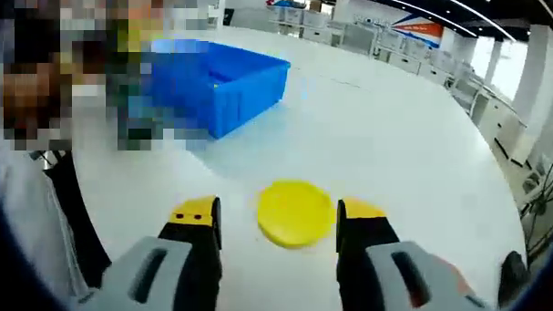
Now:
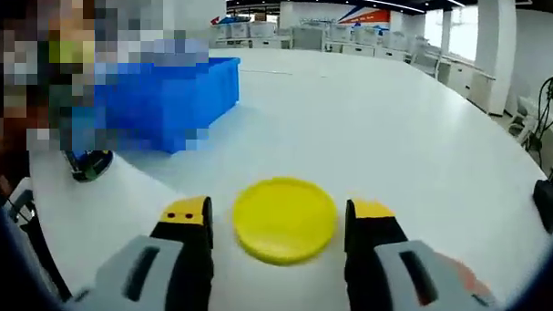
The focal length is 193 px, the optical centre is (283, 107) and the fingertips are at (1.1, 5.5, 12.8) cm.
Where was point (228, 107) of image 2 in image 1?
[272, 103]
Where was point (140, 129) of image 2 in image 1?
[190, 111]
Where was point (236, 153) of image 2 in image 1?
[271, 150]
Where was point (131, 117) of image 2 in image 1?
[183, 100]
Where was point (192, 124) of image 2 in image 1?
[238, 117]
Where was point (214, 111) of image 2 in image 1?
[258, 107]
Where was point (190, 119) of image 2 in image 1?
[237, 113]
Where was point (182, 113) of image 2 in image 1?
[231, 107]
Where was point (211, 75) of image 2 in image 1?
[262, 76]
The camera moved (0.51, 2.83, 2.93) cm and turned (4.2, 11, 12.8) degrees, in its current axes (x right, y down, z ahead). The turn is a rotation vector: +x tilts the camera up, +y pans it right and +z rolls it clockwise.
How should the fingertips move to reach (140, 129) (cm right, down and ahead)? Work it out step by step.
Match in image 1: (190, 111)
Lens distortion: too large to triangulate
Depth by eye ≈ 17.8 cm
Right of the camera ≈ -16.6 cm
Down from the camera ≈ 2.5 cm
From the fingertips = (right, down, depth) − fingertips = (-16.6, 2.5, 17.8) − (1.1, 5.5, 12.8) = (-17.7, -3.0, 5.0) cm
Between the fingers? no
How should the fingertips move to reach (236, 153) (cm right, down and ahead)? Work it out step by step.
Match in image 1: (271, 150)
Lens distortion: small
Without the rotation = (271, 150) rotated by (-4.2, -11, -12.8) degrees = (245, 172)
Parallax in y = 172 − 153 = 19 px
Pixels from centre = 172 − 107 = 65 px
Depth = (focal length × move down − pixels from centre × move ahead) ÷ parallax = (193 × 2.83 − 65 × 2.93) ÷ 19 = (546.19 − 190.45) ÷ 19 = 355.74 ÷ 19 = 18.7 cm
Right of the camera ≈ -4.8 cm
Down from the camera ≈ 4.7 cm
From the fingertips = (right, down, depth) − fingertips = (-4.8, 4.7, 18.7) − (1.1, 5.5, 12.8) = (-5.9, -0.8, 5.9) cm
Between the fingers? no
